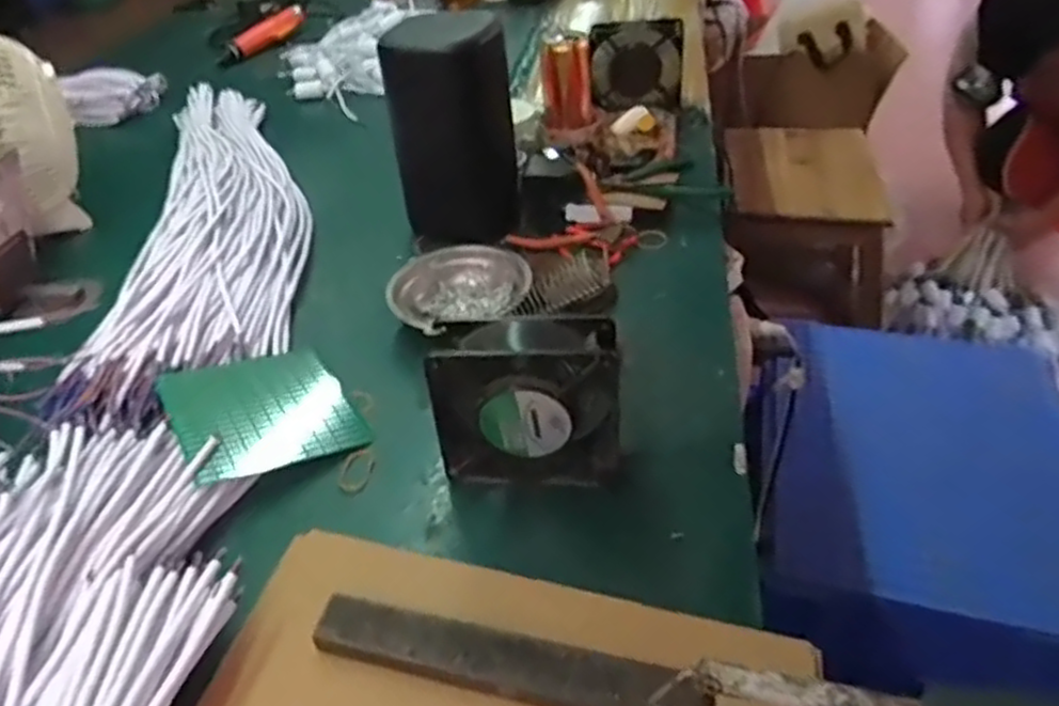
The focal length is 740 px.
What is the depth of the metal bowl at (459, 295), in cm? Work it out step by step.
Opposite edges: (388, 306), (530, 267)
Physical size ≈ 13.8 cm
Size in the image = √((530 − 388)² + (306 − 267)²) = 147 px
Depth = focal length × physical size ÷ size in the image = 740 × 13.8 ÷ 147 = 69.5 cm
